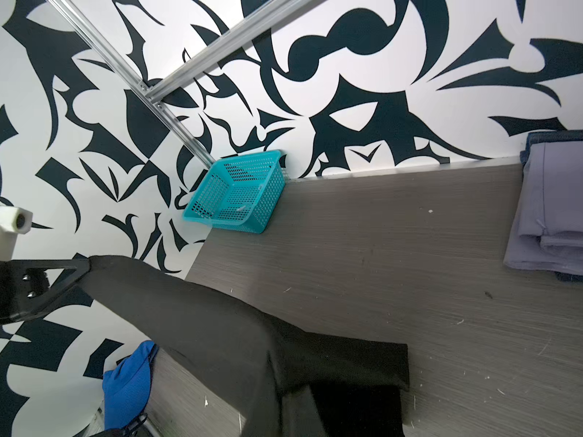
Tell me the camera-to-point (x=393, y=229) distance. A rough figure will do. It's 54 cm away.
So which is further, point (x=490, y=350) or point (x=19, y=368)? That would be point (x=19, y=368).
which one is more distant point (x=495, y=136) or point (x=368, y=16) point (x=495, y=136)
